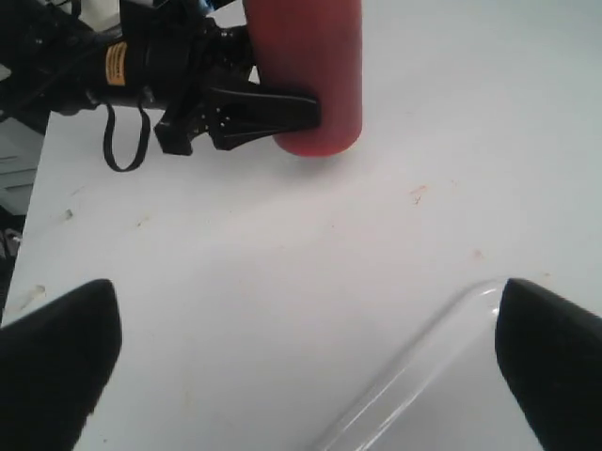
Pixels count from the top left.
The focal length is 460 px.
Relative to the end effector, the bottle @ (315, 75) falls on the right.
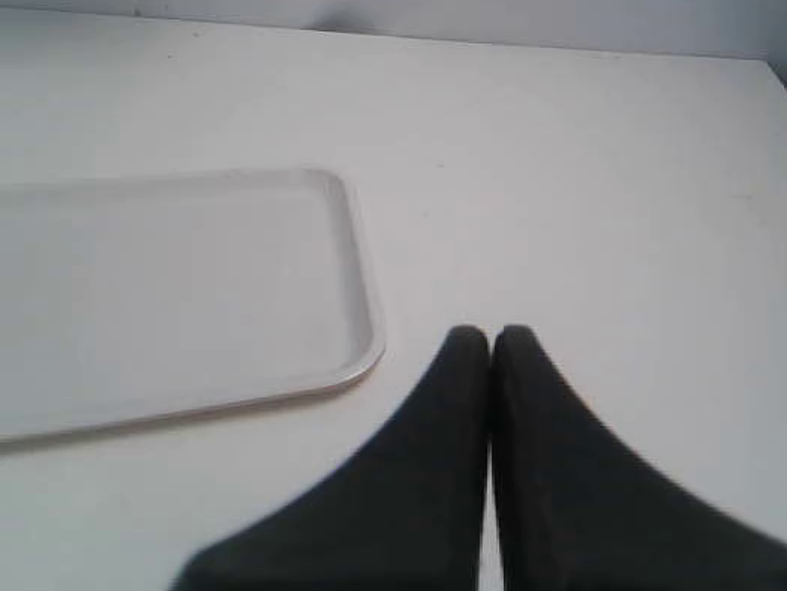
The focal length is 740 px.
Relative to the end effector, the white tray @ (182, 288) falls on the left.
